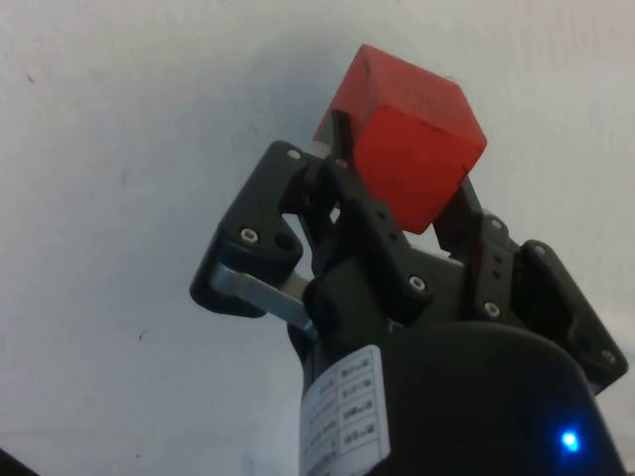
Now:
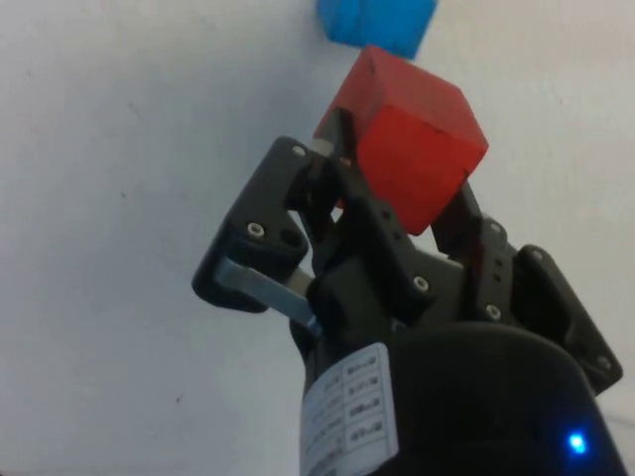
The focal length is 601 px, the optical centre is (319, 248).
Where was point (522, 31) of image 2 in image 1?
out of view
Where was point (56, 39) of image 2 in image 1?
out of view
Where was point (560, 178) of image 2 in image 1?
[546, 52]
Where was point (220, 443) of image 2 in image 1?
[197, 391]
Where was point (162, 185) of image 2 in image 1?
[78, 71]
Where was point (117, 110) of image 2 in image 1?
out of view
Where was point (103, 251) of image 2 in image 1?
[27, 157]
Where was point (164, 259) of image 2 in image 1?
[97, 166]
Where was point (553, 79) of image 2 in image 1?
out of view
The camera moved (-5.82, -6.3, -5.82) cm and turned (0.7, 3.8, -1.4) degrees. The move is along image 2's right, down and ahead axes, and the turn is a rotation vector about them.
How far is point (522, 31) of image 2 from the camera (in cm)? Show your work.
In image 1: out of view, so can't triangulate
Depth by eye ≈ 36.6 cm
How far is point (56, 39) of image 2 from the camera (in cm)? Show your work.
In image 1: out of view, so can't triangulate
Depth by eye ≈ 34.1 cm
